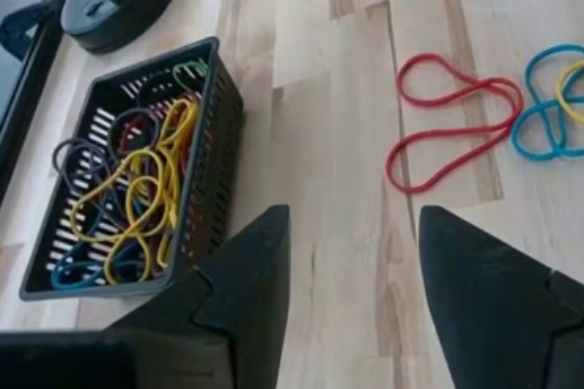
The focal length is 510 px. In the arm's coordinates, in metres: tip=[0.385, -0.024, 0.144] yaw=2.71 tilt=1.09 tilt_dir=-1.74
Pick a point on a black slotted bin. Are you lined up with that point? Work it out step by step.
Black slotted bin: pixel (114, 92)
Spot straight below the gripper: (481, 376)
Gap right in the picture ≈ -0.202 m
Gap up in the picture ≈ 0.193 m
Picture right, in the arm's axes = (cos(yaw), sin(yaw)) = (cos(2.71), sin(2.71)) = (-0.908, 0.418)
Picture up, in the arm's axes = (-sin(yaw), cos(yaw)) = (-0.418, -0.908)
Move = gap right × picture right + gap up × picture up = -0.202 × (-0.908, 0.418) + 0.193 × (-0.418, -0.908) = (0.103, -0.260) m
Goal = tip + move = (0.385, -0.024) + (0.103, -0.260) = (0.488, -0.284) m
Length of the move = √(0.103² + (-0.260)²) = 0.280 m
Lined up (within 0.02 m)? 0.280 ≥ 0.02, so no
